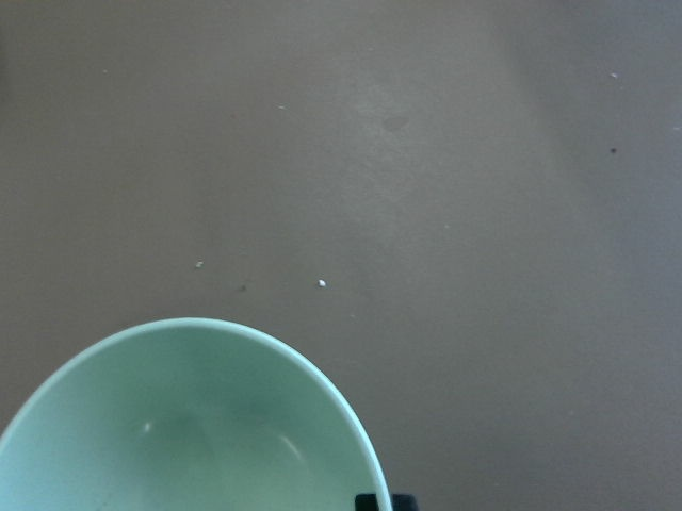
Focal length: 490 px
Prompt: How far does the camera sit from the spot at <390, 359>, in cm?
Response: Roughly 21.5 centimetres.

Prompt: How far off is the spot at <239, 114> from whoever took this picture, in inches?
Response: Roughly 10.9 inches from the viewpoint.

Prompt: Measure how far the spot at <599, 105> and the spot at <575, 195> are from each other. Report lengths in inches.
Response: That's roughly 2.1 inches.

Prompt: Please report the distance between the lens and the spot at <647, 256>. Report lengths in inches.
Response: Maybe 8.4 inches.

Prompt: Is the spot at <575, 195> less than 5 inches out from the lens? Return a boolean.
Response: false

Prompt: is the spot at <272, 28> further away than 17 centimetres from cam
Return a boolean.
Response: true

